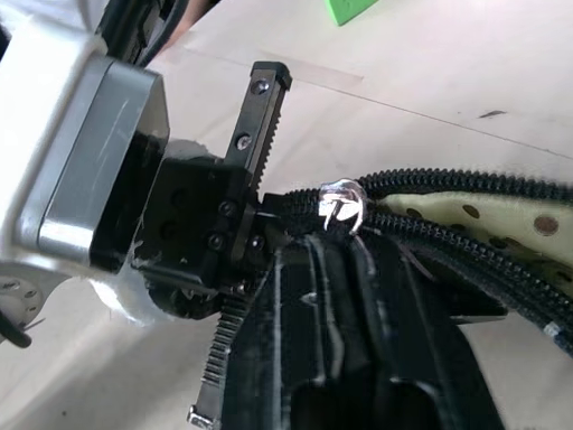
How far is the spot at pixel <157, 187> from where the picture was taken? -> In camera coordinates, the spot at pixel <157, 187> has a depth of 4.5 in.
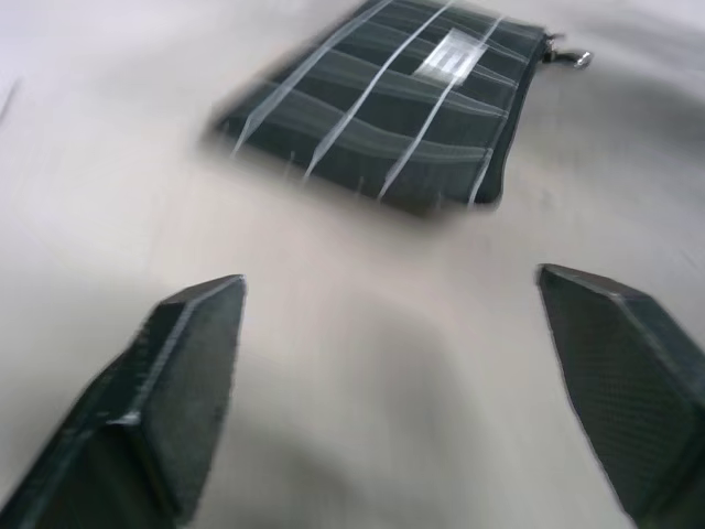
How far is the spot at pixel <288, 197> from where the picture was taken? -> In camera coordinates, the spot at pixel <288, 197> has a depth of 6.7 in.
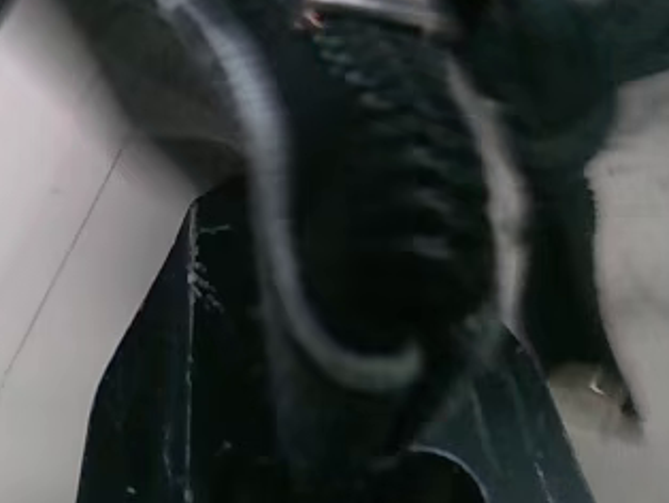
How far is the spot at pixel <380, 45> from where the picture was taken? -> In camera coordinates, the spot at pixel <380, 45> has a depth of 2.4 in.
